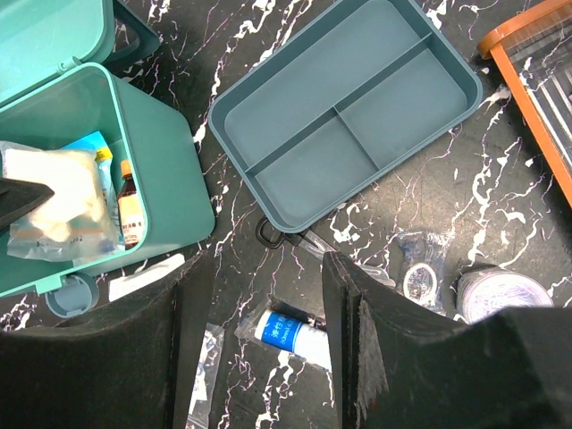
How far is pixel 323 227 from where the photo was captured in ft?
1.148

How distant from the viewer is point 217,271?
38.1cm

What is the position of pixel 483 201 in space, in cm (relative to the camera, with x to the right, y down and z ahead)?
(17.6, -1.5, 31.1)

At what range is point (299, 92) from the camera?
353mm

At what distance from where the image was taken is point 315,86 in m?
0.349

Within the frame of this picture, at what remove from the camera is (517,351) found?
0.032 metres

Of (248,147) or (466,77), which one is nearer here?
(466,77)

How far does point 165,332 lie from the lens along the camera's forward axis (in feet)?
0.281

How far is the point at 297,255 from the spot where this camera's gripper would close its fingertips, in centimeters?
21.0

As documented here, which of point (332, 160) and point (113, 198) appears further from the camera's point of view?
point (113, 198)

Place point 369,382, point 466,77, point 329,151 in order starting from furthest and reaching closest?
1. point 329,151
2. point 466,77
3. point 369,382

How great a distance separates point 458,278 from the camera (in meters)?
0.316

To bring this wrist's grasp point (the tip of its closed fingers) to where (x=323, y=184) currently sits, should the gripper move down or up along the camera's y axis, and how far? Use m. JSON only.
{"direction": "up", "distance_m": 0.049}

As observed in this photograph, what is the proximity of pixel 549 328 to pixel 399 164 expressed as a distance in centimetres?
31.5

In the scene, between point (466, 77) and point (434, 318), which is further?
point (466, 77)

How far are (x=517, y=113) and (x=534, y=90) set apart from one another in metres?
0.022

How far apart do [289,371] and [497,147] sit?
0.291 meters

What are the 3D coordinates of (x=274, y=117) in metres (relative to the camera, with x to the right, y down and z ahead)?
(-0.012, -0.102, 0.359)

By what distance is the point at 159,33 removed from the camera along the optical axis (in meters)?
0.403

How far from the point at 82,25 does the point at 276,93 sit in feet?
0.638

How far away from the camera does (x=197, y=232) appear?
34.2cm

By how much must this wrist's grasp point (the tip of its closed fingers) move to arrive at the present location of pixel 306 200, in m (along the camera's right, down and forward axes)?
(0.027, -0.034, 0.199)

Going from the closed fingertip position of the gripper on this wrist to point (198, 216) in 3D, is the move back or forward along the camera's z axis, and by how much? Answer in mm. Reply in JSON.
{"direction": "forward", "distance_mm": 193}

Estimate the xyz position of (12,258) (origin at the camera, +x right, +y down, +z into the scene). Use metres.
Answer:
(-0.285, 0.043, 0.361)

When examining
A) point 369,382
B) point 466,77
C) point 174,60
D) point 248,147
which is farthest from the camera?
point 174,60

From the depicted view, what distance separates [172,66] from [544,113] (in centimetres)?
37.5

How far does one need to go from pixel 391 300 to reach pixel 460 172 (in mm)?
271
